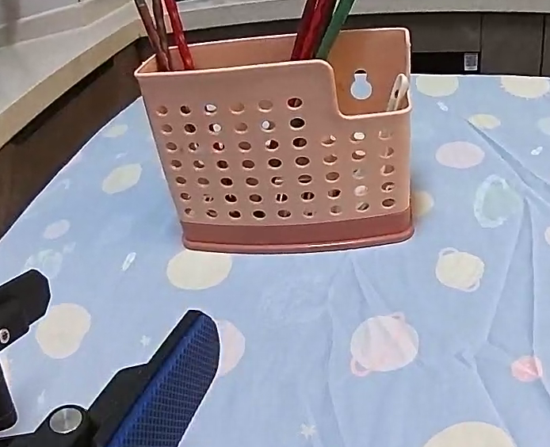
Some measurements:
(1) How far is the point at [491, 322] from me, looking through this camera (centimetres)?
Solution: 28.0
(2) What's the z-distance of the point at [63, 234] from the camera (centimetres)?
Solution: 44.1
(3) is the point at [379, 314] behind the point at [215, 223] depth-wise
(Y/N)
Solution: N
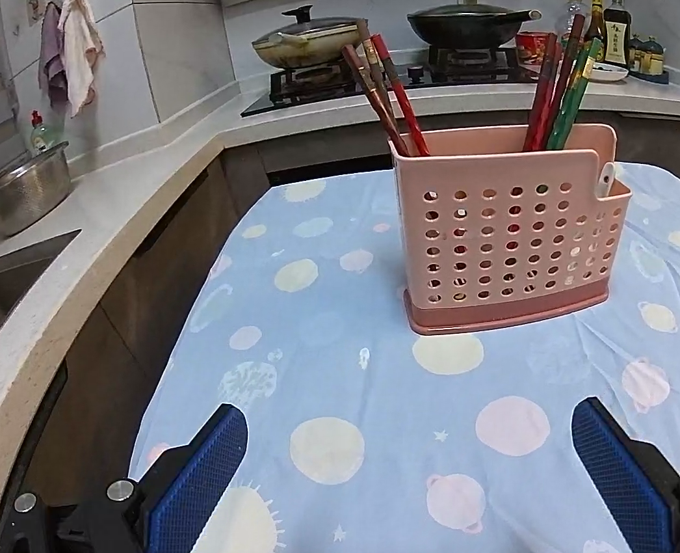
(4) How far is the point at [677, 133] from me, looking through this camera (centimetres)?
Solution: 70.6
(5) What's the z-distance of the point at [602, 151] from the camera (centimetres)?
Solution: 26.8
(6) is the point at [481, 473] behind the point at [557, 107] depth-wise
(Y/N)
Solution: N
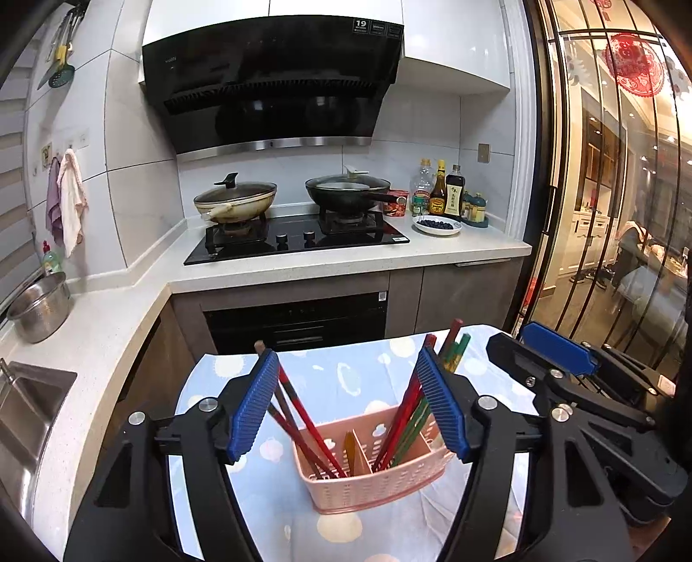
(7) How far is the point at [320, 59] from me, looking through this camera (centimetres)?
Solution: 64.5
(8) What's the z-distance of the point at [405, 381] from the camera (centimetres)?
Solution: 44.5
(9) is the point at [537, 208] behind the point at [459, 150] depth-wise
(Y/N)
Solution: N
